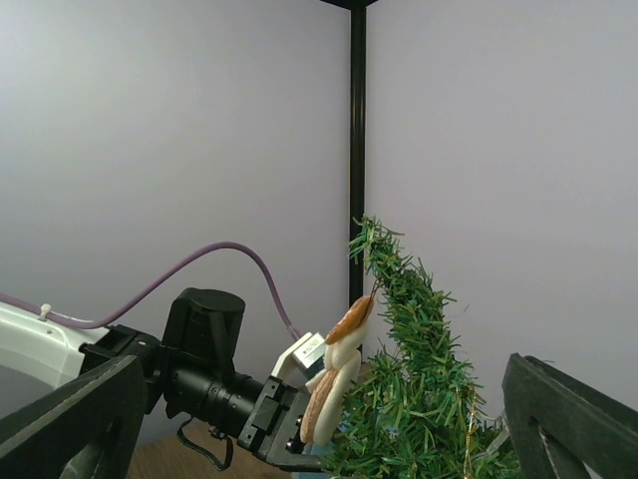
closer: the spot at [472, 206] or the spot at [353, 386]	spot at [353, 386]
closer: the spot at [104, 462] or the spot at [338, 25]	spot at [104, 462]
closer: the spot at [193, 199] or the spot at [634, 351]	spot at [634, 351]
